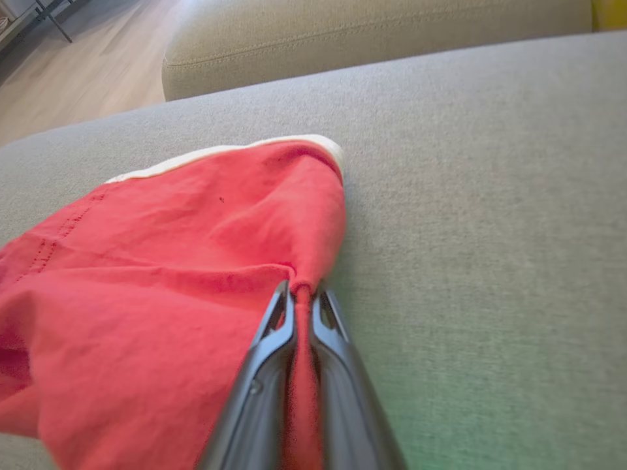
Operator: From where this photo was taken, how far away is the spot at pixel <565, 380>? Use a full sentence.
Robot: The spot at pixel <565, 380> appears at a camera distance of 0.114 m.
Operator: I'd like to know the distance between the spot at pixel <355, 211> and the spot at pixel <179, 295>. Use a full sentence.
Robot: The Euclidean distance from the spot at pixel <355, 211> to the spot at pixel <179, 295> measures 0.097 m.
Operator: Depth estimate for the spot at pixel <179, 295>, please. Use a full sentence.
Robot: The range from the camera to the spot at pixel <179, 295> is 0.115 m.
Operator: please estimate depth for the spot at pixel <31, 96>
Use a full sentence.
Robot: The distance from the camera to the spot at pixel <31, 96> is 1.413 m.
Operator: Camera-to-spot at pixel <626, 238> range? Use a full sentence.
Robot: The spot at pixel <626, 238> appears at a camera distance of 0.134 m.
Operator: I'd like the distance from the camera to the spot at pixel <167, 175>. Use a full sentence.
Robot: Along the camera's viewing axis, the spot at pixel <167, 175> is 0.164 m out.
Operator: Which is at a greater distance from the camera, the spot at pixel <355, 211> or the spot at pixel <48, 68>? Use a full sentence.
Robot: As for the spot at pixel <355, 211> and the spot at pixel <48, 68>, the farther away is the spot at pixel <48, 68>.
Operator: I'm wondering how far the spot at pixel <48, 68> is from the spot at pixel <31, 96>. Use a full sentence.
Robot: The actual distance between the spot at pixel <31, 96> and the spot at pixel <48, 68> is close to 0.239 m.
